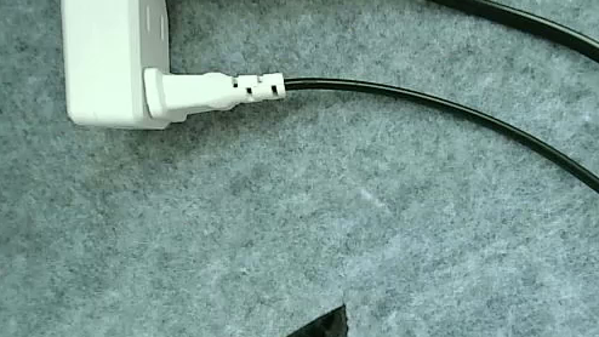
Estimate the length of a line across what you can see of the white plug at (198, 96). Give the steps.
Physical span ≈ 3.4 cm
Endpoints: (146, 94), (267, 100)
Span in pixels = √((267 - 146)² + (100 - 94)²) = 121 px
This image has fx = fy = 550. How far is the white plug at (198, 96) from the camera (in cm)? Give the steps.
Distance = focal length · physical span / span in pixels = 550 · 3.4 / 121 = 15.5 cm
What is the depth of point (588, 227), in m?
0.182
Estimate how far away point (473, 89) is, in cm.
17.5
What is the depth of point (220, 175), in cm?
18.5
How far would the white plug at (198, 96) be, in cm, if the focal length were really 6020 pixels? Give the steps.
Distance = focal length · physical span / span in pixels = 6020 · 3.4 / 121 = 169.2 cm
